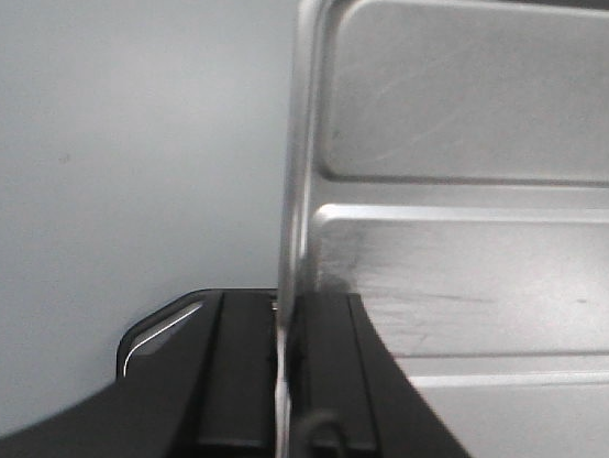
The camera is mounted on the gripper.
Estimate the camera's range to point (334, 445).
7.4 centimetres
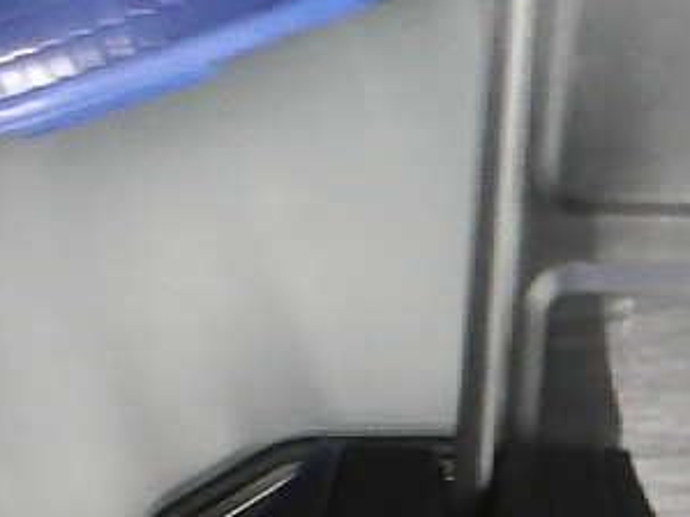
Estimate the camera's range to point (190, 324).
96.5 centimetres
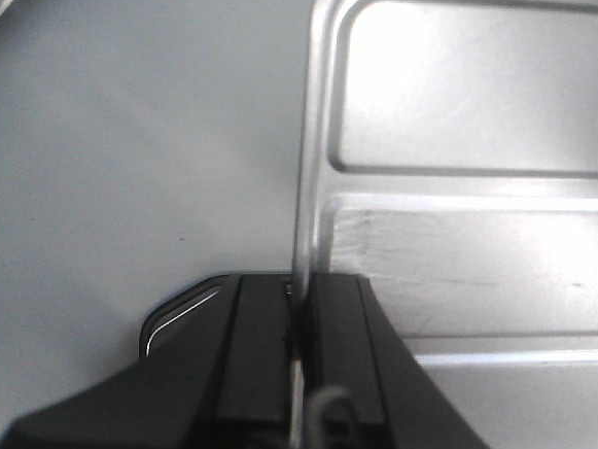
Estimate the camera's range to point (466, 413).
14.1 centimetres
